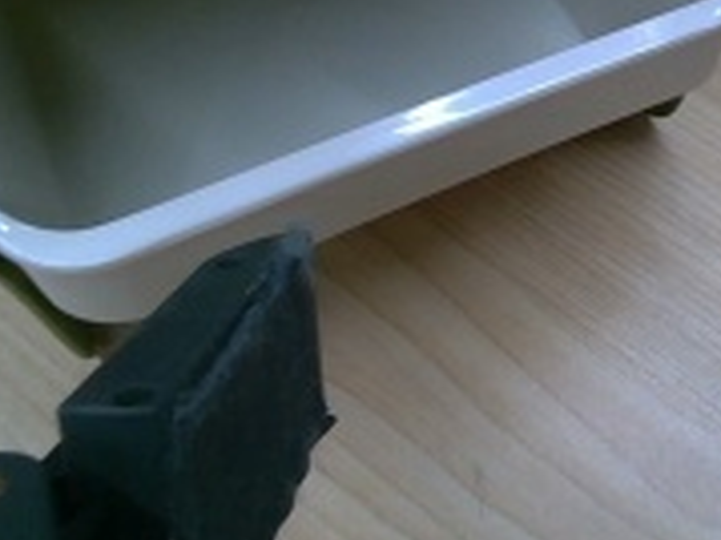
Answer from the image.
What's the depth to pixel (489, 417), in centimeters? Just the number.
18.2
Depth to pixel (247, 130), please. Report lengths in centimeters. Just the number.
21.5
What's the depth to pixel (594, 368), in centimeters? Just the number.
18.4
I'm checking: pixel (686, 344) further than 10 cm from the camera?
yes
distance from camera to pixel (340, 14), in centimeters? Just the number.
23.2
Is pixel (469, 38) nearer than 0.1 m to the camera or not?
no
